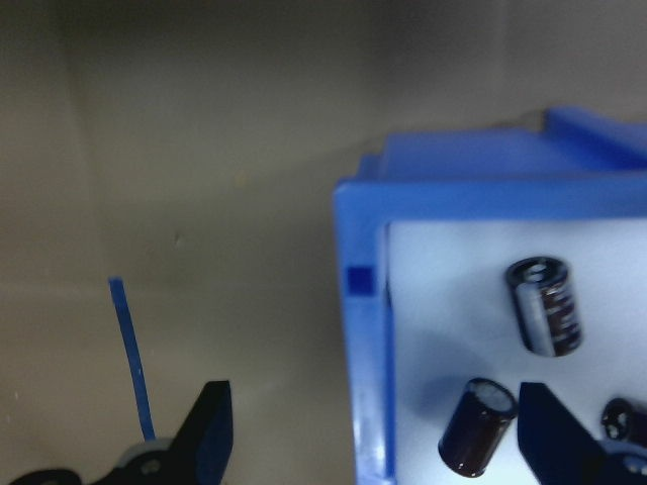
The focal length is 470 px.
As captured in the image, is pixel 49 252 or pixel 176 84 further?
pixel 49 252

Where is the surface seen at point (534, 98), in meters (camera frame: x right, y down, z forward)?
(0.104, -0.073, 0.236)

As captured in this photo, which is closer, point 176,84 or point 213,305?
point 176,84

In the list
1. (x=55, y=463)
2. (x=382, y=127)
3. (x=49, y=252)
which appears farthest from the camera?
(x=55, y=463)

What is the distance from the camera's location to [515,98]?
23.8cm

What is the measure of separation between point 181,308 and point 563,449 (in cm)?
25.4

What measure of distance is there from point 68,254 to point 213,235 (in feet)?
0.336

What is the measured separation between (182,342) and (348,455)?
0.147 metres

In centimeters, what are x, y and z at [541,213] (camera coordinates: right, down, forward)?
(5.7, -0.8, 12.5)

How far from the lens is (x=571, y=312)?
221mm

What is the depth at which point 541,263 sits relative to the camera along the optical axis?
0.742 feet

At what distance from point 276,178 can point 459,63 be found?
0.114m

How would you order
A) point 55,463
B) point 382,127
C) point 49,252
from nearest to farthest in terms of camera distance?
point 382,127 < point 49,252 < point 55,463

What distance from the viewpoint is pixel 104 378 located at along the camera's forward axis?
34.6cm

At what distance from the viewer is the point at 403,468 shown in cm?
29.9

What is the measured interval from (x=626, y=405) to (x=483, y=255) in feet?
0.390

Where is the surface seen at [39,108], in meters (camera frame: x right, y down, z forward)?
(-0.166, -0.078, 0.270)

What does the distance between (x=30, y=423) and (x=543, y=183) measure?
0.422 m

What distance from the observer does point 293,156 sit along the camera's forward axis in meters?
0.263

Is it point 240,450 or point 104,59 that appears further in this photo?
point 240,450

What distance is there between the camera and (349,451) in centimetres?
34.3

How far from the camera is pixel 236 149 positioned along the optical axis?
265 millimetres

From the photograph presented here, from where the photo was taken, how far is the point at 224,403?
0.449ft
